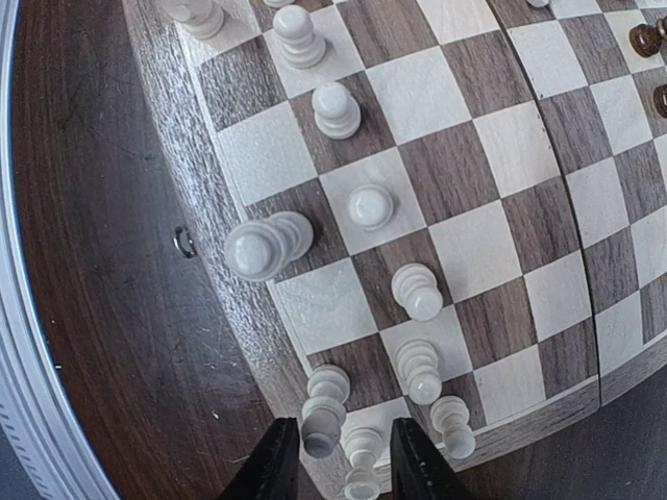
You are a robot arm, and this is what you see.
Query: What's the distance from the claw tips to the checkered wooden board near (594, 85)? Answer in m.
Result: Looks like 0.161 m.
Query: How far does the chequered wooden chessboard near (483, 176) sit to either side of the jaws? Answer in m.
Result: Roughly 0.050 m right.
Query: If we only count the gripper's forward direction, how far is the chequered wooden chessboard near (483, 176) from the fingertips? Answer in m.
Result: 0.057 m or so.
